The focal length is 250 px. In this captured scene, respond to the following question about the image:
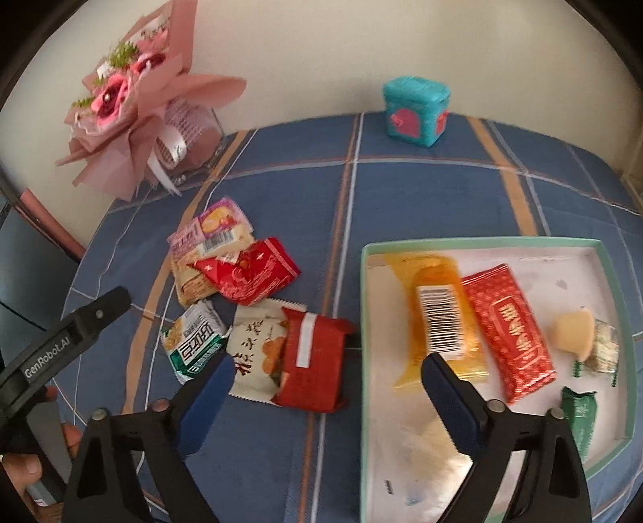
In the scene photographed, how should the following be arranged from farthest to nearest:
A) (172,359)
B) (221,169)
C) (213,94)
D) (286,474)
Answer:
(221,169) → (213,94) → (172,359) → (286,474)

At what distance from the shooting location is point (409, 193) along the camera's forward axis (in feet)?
0.805

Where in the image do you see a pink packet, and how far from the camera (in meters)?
[213, 225], 0.246 meters

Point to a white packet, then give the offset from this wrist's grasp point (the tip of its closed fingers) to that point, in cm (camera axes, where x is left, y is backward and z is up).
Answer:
(257, 350), offset (5.5, -5.5, -1.6)

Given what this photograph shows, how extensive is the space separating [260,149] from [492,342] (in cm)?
40.5

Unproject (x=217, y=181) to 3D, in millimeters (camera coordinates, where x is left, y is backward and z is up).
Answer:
(168, -333, 158)

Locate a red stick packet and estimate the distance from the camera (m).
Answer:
(510, 330), 0.153 m

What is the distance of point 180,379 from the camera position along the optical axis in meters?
0.182

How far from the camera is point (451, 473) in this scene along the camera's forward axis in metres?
0.125

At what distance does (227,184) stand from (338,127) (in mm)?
196

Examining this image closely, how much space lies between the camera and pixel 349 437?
15.8 centimetres

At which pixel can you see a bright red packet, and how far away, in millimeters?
[249, 276], 182 millimeters

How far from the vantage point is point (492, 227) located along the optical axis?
8.17 inches

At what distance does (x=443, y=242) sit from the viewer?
0.597 feet

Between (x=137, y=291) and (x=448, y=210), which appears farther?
(x=137, y=291)

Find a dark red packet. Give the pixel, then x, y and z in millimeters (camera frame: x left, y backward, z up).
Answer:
[318, 362], at (5, -164, -54)

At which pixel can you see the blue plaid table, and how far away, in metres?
(322, 193), 0.268 metres

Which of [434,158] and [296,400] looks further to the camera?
[434,158]

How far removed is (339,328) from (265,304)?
0.074 meters

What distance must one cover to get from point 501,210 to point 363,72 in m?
0.308

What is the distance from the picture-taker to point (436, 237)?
0.708 feet

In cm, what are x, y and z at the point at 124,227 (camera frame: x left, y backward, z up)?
(40.6, -36.7, 11.3)

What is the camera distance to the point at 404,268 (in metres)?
0.167
